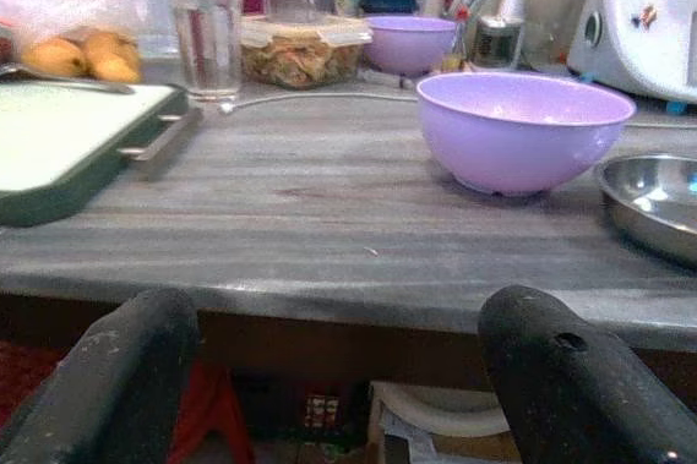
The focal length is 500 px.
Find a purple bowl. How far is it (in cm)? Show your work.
Location: (524, 127)
Edge pixels: (423, 129), (616, 141)
Size in the image = √((616 − 423)² + (141 − 129)²) = 193 px
Real size ≈ 11.0 cm
Distance from the camera = focal length × real size / size in the image = 500 × 11.0 / 193 = 28.5 cm
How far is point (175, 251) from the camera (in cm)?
26.1
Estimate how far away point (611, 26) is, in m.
0.521
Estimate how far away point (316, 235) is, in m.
0.279
